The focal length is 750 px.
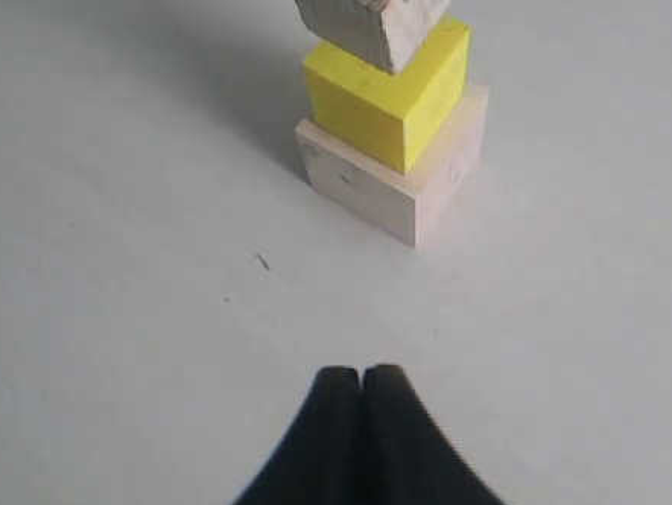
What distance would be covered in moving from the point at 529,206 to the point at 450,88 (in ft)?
0.40

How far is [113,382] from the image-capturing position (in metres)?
0.46

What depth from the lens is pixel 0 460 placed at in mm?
454

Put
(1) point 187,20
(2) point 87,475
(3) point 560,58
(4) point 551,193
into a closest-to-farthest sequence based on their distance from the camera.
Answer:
(2) point 87,475
(4) point 551,193
(3) point 560,58
(1) point 187,20

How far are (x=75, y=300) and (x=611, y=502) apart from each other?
0.34 m

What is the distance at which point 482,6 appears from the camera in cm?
53.1

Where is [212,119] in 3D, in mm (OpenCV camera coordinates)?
(-86, -93, 521)

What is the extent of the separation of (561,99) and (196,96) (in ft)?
0.83

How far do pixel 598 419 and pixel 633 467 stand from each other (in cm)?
3.0

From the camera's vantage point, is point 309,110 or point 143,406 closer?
point 143,406

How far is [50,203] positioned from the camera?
1.677 ft

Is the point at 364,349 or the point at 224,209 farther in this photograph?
the point at 224,209

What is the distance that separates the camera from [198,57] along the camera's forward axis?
541mm

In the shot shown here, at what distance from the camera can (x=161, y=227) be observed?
496 mm

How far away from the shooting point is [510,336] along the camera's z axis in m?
0.45

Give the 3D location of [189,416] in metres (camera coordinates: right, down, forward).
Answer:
(-0.086, 0.096, 0.451)

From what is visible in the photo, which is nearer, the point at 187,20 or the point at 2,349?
the point at 2,349

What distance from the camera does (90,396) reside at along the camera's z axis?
46.1 centimetres

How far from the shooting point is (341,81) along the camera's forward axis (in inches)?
14.12

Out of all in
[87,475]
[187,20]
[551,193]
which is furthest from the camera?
[187,20]

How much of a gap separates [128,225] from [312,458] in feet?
1.43

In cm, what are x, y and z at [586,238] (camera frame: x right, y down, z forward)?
(15.5, -0.9, 46.3)

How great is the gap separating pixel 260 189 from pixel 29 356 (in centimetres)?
17.6
